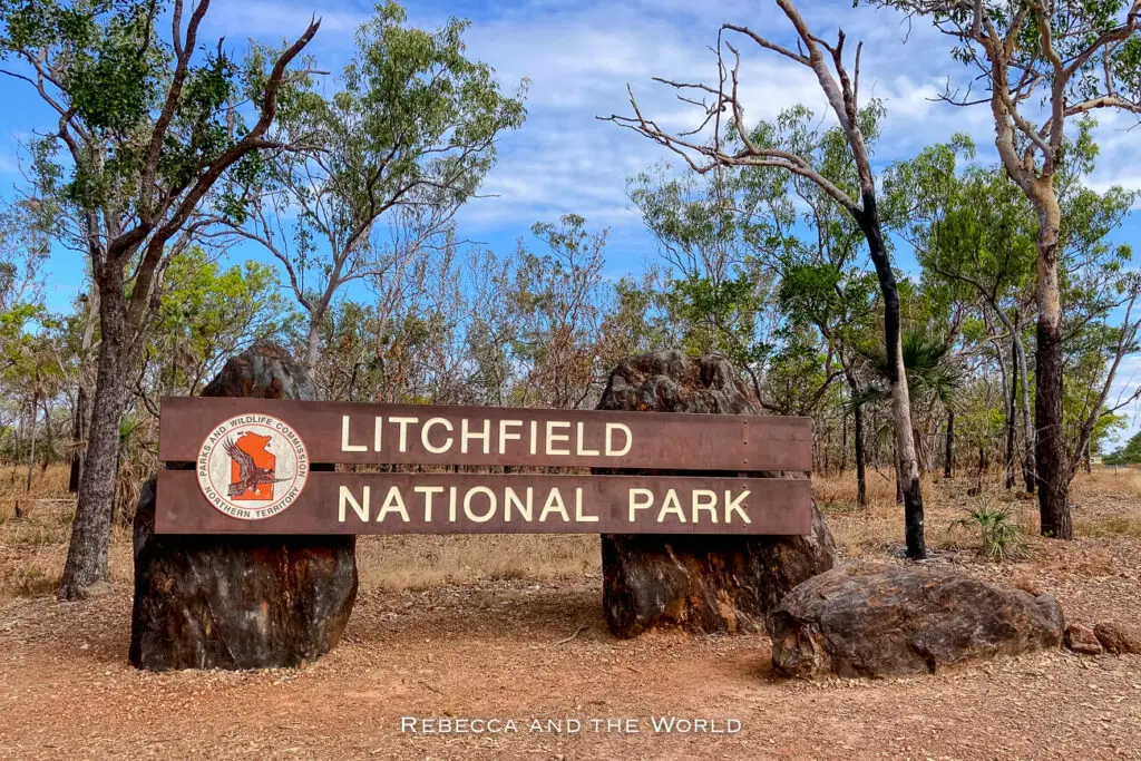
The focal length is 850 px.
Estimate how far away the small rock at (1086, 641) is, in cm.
632.0
